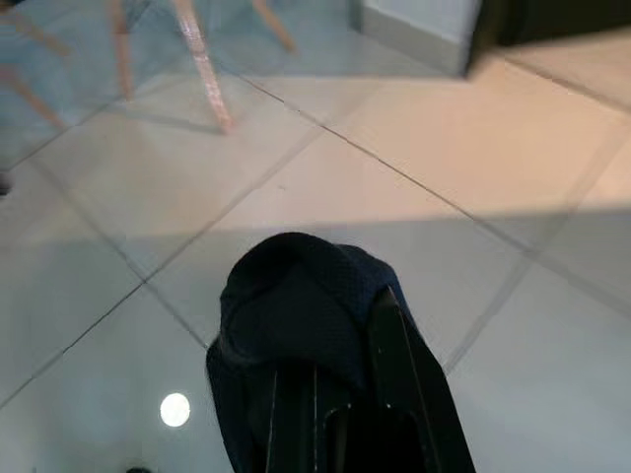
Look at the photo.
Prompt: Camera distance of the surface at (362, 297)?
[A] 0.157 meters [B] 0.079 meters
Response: B

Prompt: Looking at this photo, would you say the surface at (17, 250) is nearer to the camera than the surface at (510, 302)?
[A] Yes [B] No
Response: B

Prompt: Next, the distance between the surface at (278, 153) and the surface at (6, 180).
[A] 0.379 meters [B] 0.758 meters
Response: B

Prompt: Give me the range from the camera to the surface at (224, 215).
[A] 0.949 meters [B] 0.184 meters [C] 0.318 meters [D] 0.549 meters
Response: A

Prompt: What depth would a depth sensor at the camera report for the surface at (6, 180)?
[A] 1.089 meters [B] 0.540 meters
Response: A

